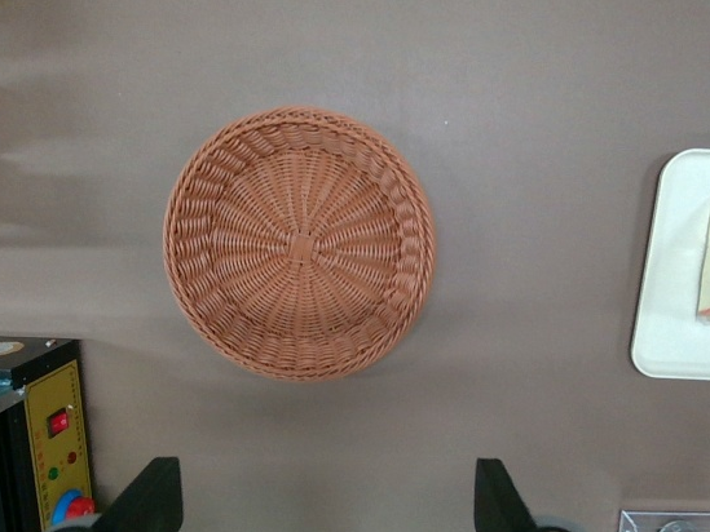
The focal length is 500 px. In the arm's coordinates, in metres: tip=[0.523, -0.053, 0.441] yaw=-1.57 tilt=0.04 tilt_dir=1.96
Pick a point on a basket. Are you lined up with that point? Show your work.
Basket: at (298, 242)
Going straight down, the gripper lands at: (371, 284)
Gap right in the image ~ -0.083 m
Gap up in the image ~ 0.049 m
Image right, in the arm's axes = (cos(yaw), sin(yaw)) = (cos(-1.57), sin(-1.57)) = (0.001, -1.000)
Image up, in the arm's axes = (-sin(yaw), cos(yaw)) = (1.000, 0.001)
Move = gap right * image right + gap up * image up = -0.083 * (0.001, -1.000) + 0.049 * (1.000, 0.001) = (0.049, 0.083) m
Goal = tip + move = (0.523, -0.053) + (0.049, 0.083) = (0.572, 0.030) m
Distance to move = sqrt(0.049**2 + 0.083**2) = 0.096 m
Lined up (within 0.02 m)? 0.096 >= 0.02, so no
